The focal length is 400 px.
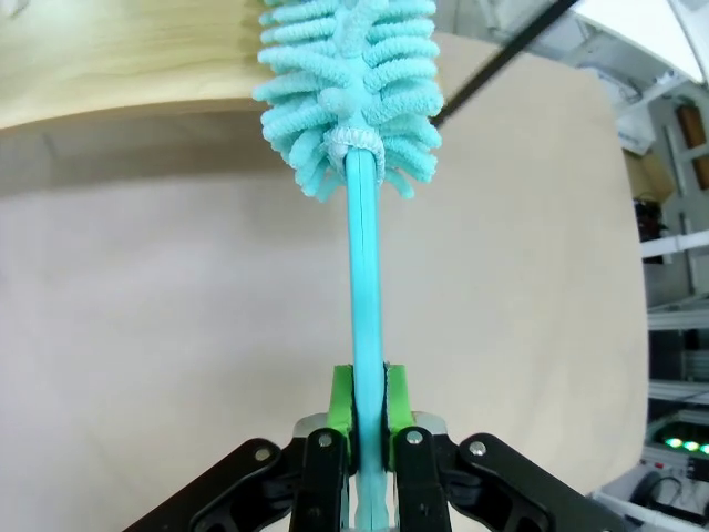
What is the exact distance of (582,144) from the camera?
0.470m

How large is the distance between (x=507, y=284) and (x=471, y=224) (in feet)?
0.250

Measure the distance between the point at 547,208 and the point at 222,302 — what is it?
0.371 metres

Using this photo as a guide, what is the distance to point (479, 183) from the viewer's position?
41.2 cm

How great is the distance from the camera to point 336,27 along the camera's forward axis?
0.125m

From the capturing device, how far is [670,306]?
170.2 centimetres

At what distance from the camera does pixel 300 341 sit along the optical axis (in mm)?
346

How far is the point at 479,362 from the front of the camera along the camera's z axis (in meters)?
0.395

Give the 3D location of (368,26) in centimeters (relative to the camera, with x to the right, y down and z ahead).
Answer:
(0.3, -8.7, 12.3)

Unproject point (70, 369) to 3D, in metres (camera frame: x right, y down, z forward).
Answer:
(-0.256, 0.085, 0.284)

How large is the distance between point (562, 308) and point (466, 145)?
219 millimetres

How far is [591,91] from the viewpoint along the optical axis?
491 mm

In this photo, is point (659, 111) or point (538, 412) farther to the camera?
point (659, 111)

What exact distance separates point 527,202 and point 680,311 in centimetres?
143.0

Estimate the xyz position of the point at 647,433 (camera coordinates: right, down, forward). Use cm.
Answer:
(134.0, 74.7, 142.3)

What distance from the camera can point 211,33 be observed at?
0.602ft

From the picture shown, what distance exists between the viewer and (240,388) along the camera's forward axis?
0.328 metres

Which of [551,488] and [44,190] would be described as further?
[44,190]

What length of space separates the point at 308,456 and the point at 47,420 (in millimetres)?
335

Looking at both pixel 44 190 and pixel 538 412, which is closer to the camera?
pixel 44 190

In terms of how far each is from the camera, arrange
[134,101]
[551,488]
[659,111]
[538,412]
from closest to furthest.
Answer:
[551,488]
[134,101]
[538,412]
[659,111]

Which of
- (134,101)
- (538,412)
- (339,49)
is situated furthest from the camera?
(538,412)

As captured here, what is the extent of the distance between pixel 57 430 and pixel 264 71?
1.140 ft
